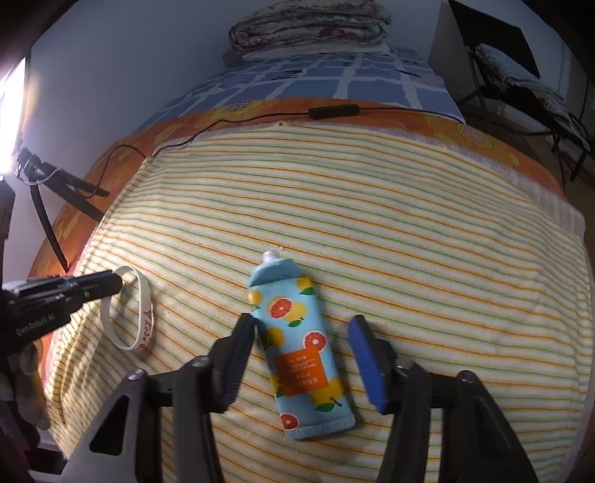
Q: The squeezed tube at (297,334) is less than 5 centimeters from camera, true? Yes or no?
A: No
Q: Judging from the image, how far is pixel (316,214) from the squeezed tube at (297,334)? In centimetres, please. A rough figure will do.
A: 9 centimeters
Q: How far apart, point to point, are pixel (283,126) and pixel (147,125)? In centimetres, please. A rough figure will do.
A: 69 centimeters
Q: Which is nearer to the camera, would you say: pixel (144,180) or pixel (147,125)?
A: Pixel (144,180)
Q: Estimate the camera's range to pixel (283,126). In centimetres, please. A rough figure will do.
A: 22 centimeters
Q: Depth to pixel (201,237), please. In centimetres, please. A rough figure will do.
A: 17 centimeters
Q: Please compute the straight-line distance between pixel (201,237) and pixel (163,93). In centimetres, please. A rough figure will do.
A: 95 centimeters
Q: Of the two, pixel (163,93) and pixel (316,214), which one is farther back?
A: Pixel (163,93)
